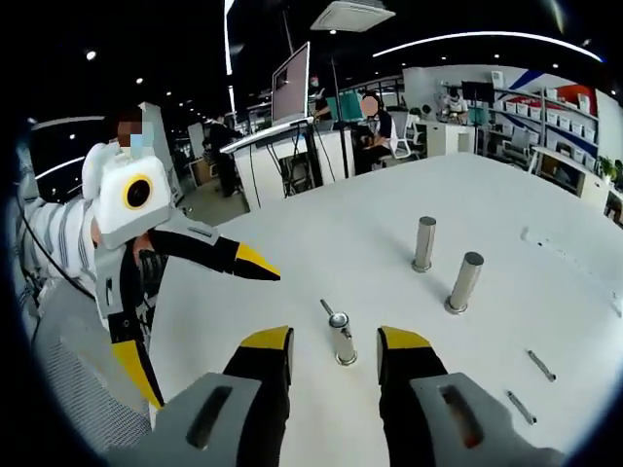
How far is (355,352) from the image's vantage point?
159mm

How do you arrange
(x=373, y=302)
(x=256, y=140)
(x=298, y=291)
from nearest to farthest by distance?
(x=373, y=302) < (x=298, y=291) < (x=256, y=140)

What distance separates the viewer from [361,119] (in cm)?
152.7

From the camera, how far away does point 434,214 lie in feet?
1.081

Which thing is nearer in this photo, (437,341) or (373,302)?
(437,341)

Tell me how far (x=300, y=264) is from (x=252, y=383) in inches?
8.73

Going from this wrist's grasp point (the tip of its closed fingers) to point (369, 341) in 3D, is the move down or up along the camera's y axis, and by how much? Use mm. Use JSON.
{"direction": "down", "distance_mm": 32}

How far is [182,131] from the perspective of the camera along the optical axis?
3.470 metres

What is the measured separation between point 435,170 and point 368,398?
0.605m

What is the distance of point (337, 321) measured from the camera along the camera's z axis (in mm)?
122

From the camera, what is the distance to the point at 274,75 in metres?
0.630

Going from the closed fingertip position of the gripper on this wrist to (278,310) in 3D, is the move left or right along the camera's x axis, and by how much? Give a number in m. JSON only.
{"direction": "left", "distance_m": 0.055}

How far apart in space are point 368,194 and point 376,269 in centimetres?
24.1

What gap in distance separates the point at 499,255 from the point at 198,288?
44.5 cm

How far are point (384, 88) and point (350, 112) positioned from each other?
171.01 inches

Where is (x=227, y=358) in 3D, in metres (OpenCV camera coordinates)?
(-0.098, 0.122, 0.166)

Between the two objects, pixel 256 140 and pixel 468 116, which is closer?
pixel 256 140

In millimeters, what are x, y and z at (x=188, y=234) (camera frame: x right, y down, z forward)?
(-125, -3, 160)

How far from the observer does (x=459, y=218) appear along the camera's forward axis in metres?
0.305

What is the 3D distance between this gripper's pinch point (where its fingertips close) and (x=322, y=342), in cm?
6.1

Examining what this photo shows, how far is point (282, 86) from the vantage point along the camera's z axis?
58.2 centimetres

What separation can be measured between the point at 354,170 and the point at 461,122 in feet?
9.862

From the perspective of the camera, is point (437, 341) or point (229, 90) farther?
point (229, 90)

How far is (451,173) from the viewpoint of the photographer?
1.641 ft

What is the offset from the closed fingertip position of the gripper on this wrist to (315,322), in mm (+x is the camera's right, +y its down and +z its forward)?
(-13, 23, 70)

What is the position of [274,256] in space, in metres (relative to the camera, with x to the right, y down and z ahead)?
(-0.074, 0.027, 0.302)

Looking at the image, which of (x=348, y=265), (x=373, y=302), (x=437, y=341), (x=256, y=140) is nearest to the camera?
(x=437, y=341)
